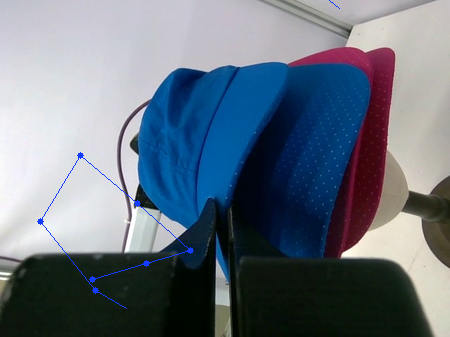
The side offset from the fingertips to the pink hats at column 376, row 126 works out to 76 mm right.
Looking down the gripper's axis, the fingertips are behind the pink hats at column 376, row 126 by 22 mm.
